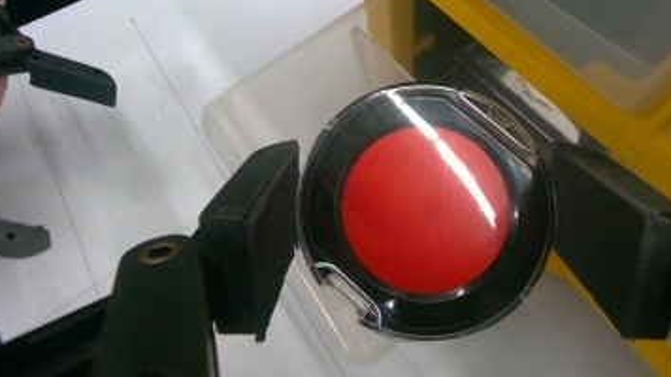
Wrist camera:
depth check: the round red disc vs the drawer, which is farther
=> the drawer
I need the width of the round red disc.
=> 33 mm
